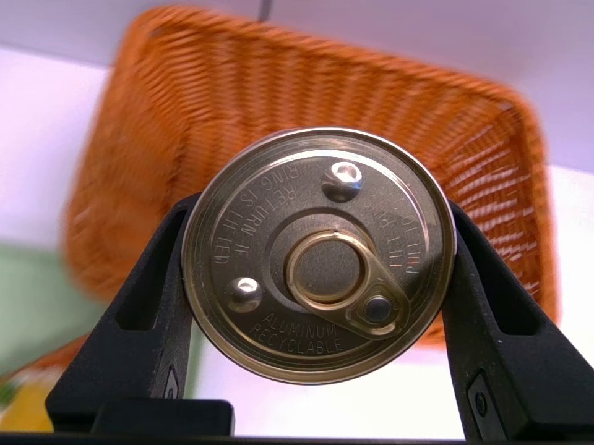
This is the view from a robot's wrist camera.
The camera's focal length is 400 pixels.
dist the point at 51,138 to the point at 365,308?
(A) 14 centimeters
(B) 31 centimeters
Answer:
B
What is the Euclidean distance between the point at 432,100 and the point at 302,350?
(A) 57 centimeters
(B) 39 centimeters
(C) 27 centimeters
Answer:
C
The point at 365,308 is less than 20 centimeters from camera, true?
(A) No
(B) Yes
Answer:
B
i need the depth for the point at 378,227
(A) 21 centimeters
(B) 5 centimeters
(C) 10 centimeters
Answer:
C
